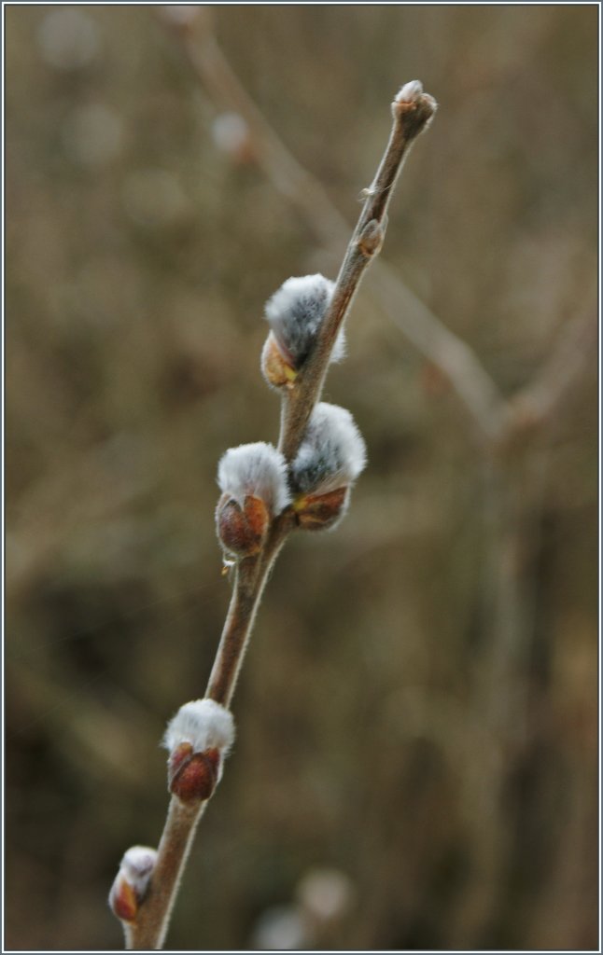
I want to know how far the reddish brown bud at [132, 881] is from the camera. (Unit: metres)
About 0.174 m.
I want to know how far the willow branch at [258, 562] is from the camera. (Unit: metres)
About 0.165 m.
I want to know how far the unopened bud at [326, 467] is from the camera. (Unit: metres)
About 0.164 m.
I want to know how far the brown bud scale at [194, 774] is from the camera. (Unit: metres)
About 0.164 m.
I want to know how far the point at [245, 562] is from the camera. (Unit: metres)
About 0.165 m.
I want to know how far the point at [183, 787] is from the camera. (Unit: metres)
About 0.164 m.
